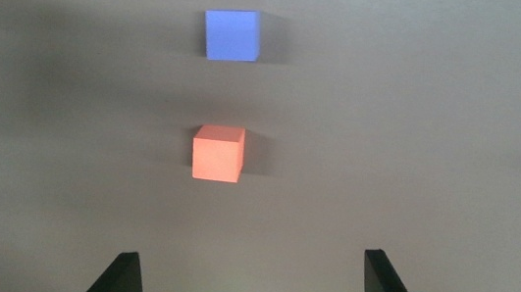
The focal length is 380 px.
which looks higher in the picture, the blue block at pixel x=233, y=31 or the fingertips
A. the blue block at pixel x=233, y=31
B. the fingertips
A.

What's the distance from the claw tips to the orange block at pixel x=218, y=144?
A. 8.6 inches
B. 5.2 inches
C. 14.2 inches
C.

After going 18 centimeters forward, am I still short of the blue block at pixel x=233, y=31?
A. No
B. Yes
B.

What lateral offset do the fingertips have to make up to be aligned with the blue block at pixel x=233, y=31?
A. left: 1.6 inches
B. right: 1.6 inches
A.

